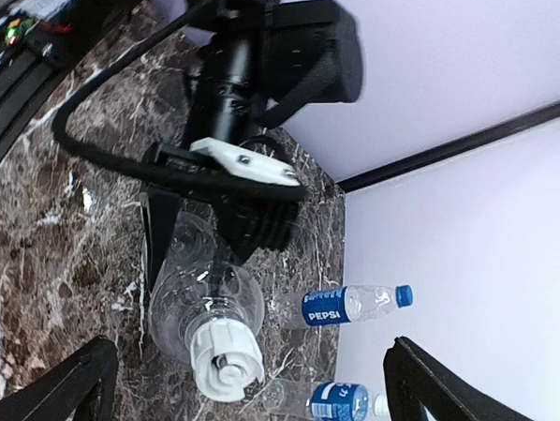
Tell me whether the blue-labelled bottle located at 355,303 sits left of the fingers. no
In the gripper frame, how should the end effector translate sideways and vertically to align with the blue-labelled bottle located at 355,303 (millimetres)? Go 146 mm to the right and 231 mm down.
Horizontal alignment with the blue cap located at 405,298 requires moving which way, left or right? My answer: right.
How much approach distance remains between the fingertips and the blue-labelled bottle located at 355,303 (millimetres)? That'd be 255 mm.
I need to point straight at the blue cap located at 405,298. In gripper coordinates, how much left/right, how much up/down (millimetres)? The sideways and vertical offset from the gripper's axis to the blue cap located at 405,298 is 207 mm to the right and 203 mm down.
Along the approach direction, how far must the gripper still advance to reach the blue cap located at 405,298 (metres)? It's 0.228 m.
